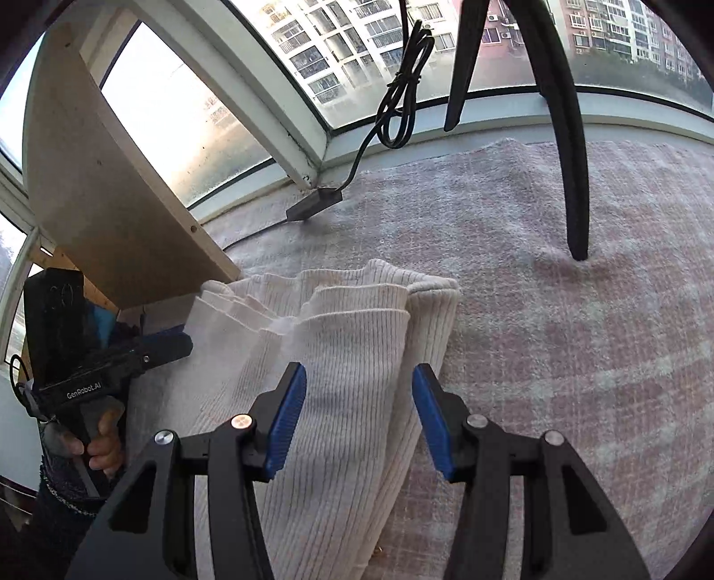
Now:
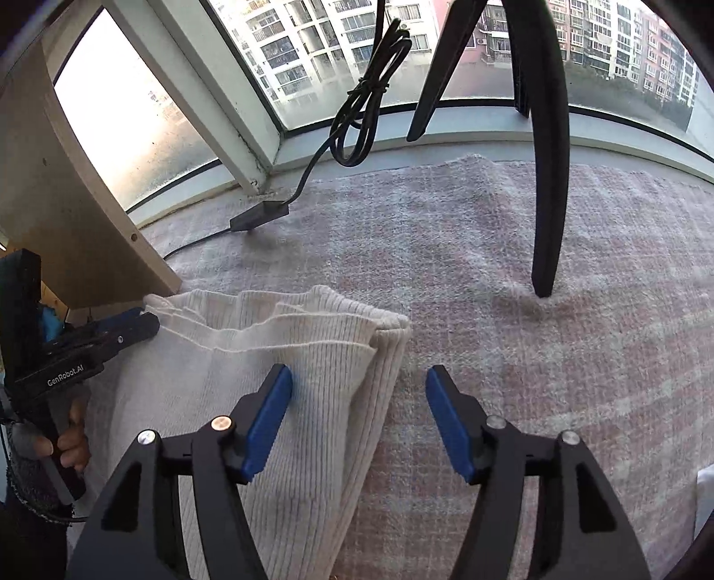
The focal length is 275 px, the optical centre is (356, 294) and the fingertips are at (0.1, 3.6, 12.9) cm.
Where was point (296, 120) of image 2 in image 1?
[339, 121]
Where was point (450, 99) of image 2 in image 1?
[478, 90]
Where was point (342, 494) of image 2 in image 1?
[388, 463]
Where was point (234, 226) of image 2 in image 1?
[291, 216]
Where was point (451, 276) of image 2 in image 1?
[494, 245]
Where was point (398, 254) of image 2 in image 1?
[445, 230]
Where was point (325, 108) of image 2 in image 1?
[363, 109]
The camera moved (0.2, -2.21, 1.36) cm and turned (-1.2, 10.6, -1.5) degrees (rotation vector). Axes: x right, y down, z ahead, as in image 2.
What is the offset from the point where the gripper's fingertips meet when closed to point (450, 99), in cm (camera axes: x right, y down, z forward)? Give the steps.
Match in image 1: (478, 90)
Lens distortion: too large to triangulate
Depth ≈ 19.8 cm
Right of the camera ≈ 8.8 cm
Down from the camera ≈ -18.3 cm
From the fingertips = (right, down, depth) − fingertips = (8.8, -18.3, 19.8) − (0.1, 3.6, 12.9) = (8.7, -21.9, 6.9) cm
Is that point where the fingertips would close? no
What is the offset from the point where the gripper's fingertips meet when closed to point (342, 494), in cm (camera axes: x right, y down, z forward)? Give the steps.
Match in image 1: (388, 463)
Lens distortion: too large to triangulate
Depth ≈ 11.1 cm
Right of the camera ≈ -0.7 cm
Down from the camera ≈ 10.0 cm
From the fingertips = (right, down, depth) − fingertips = (-0.7, 10.0, 11.1) − (0.1, 3.6, 12.9) = (-0.8, 6.4, -1.8) cm
Is that point where the fingertips would close? no
